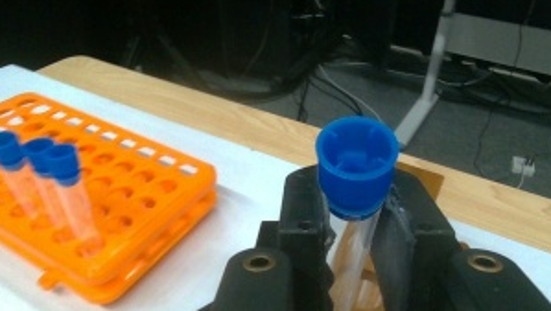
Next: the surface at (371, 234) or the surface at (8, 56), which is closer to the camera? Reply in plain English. Going with the surface at (371, 234).
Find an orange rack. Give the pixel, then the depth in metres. (122, 188), 0.3 meters
